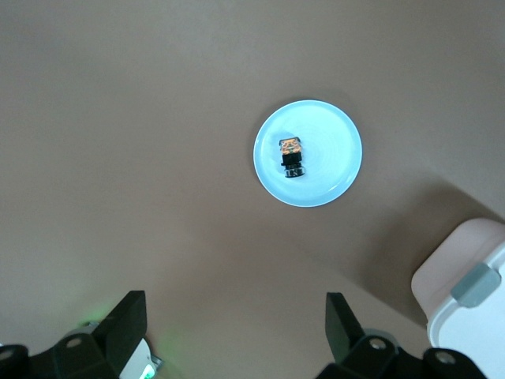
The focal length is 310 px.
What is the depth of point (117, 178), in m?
0.586
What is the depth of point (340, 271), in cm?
60.1
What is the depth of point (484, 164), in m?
0.529
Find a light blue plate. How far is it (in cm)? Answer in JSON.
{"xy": [328, 136], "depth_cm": 53.2}
